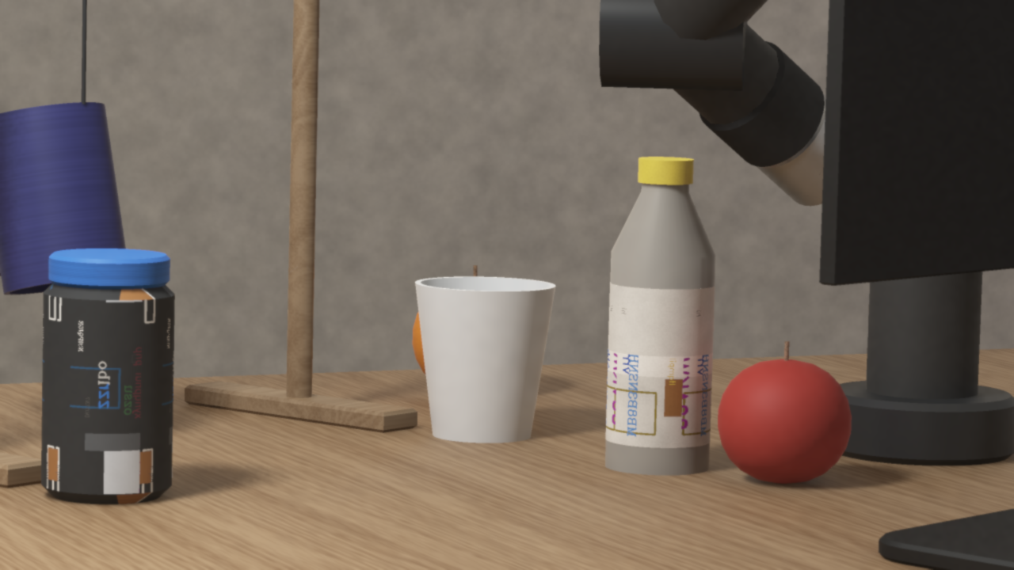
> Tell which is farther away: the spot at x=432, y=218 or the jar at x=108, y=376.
The spot at x=432, y=218
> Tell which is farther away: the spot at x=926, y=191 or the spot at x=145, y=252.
The spot at x=145, y=252
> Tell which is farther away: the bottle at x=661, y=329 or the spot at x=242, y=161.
The spot at x=242, y=161
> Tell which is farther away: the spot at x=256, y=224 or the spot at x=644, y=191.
The spot at x=256, y=224
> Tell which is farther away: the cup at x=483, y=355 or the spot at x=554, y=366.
The spot at x=554, y=366
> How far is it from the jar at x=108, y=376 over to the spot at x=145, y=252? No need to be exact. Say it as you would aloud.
Seven centimetres
